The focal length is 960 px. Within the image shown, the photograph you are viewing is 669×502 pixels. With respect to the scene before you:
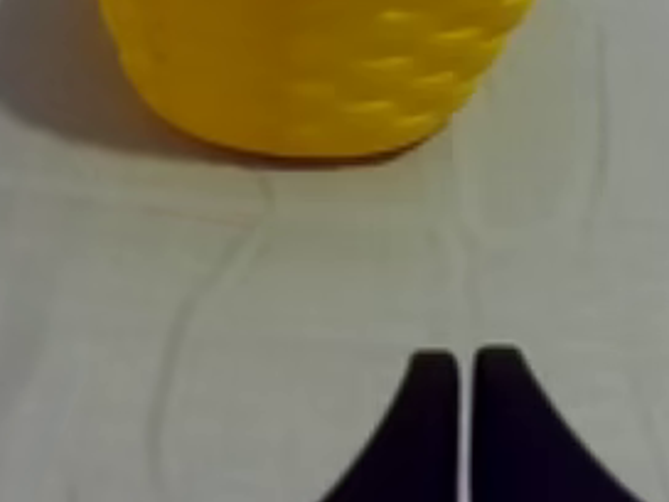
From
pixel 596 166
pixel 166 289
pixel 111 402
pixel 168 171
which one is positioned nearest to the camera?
pixel 111 402

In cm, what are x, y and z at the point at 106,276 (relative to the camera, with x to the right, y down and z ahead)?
(-8.3, 1.0, 34.0)

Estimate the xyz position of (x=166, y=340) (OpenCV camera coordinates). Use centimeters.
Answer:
(-5.9, 3.1, 32.7)

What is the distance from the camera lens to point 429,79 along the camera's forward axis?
351mm

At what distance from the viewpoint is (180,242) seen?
35.4cm

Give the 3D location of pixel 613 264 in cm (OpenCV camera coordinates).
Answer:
(11.3, 0.6, 37.6)

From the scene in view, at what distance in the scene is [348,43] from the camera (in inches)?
12.72

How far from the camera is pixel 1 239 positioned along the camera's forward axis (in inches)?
13.50

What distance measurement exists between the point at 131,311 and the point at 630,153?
0.234 metres

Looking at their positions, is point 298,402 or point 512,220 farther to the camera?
point 512,220

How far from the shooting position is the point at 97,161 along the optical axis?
0.374 metres

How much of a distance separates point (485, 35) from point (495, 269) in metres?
0.090

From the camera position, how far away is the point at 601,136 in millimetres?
426

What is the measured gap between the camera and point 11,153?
37.0 cm

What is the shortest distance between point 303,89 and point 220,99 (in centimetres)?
3.4

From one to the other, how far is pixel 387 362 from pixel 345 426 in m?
0.031

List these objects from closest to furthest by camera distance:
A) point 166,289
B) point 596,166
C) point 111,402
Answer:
point 111,402 < point 166,289 < point 596,166

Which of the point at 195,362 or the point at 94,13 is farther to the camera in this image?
the point at 94,13

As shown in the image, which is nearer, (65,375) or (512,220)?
(65,375)

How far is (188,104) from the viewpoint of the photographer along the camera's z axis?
362 millimetres

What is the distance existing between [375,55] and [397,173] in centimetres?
7.3

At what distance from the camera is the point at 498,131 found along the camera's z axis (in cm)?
41.8

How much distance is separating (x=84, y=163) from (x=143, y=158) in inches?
0.95
